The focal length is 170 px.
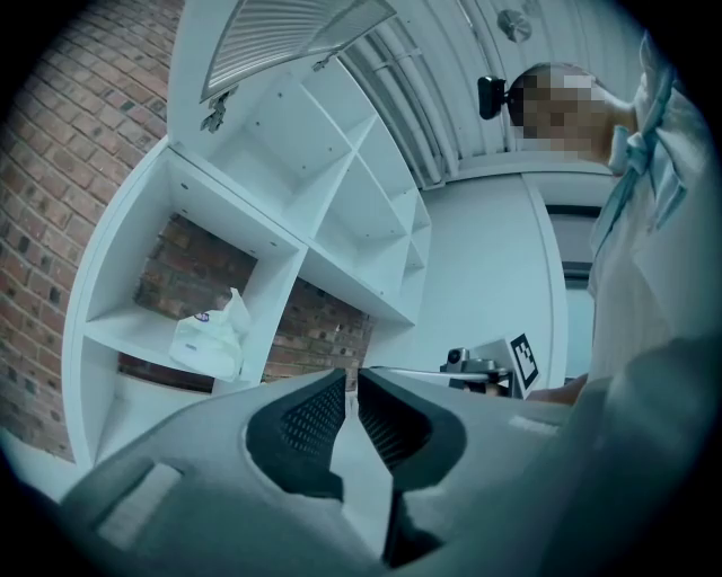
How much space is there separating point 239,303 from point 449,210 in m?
1.544

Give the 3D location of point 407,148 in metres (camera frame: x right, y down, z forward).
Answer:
(0.386, -1.077, 1.081)

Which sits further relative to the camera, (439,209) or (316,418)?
(439,209)

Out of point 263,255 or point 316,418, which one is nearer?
point 316,418

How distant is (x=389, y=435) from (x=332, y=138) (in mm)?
580

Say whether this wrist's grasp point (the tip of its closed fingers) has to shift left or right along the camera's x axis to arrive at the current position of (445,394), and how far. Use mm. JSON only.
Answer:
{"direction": "right", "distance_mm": 33}

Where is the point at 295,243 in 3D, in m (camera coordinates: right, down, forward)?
(-0.115, -0.078, 0.296)

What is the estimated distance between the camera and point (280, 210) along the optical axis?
49.4 cm

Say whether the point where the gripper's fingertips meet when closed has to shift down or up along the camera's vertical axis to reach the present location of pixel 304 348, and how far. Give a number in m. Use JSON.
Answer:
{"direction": "down", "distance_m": 0.207}

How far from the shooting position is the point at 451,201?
128.5 centimetres

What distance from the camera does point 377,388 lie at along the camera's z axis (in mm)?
84

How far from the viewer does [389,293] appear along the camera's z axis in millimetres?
640

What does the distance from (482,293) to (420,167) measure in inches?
46.68

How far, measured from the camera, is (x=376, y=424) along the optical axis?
3.32 inches

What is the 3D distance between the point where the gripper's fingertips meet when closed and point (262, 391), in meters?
0.068

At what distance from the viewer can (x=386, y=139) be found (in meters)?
0.582

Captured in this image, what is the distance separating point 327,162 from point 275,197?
0.648ft

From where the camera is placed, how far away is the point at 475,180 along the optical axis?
1.230 meters

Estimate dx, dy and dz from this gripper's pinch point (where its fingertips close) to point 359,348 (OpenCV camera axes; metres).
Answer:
(-0.001, 0.313, 0.852)

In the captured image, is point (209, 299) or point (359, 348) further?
point (359, 348)

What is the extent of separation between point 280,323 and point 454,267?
1.069m

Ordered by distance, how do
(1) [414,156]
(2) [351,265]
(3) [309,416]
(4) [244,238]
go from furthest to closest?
(1) [414,156] > (2) [351,265] > (4) [244,238] > (3) [309,416]

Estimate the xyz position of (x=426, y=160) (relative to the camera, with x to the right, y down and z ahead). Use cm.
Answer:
(53.8, -98.6, 109.9)

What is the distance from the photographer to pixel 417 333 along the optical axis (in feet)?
2.637

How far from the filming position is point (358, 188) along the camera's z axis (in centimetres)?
53.4

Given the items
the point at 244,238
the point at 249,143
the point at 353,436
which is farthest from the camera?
the point at 353,436

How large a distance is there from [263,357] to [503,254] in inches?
51.71
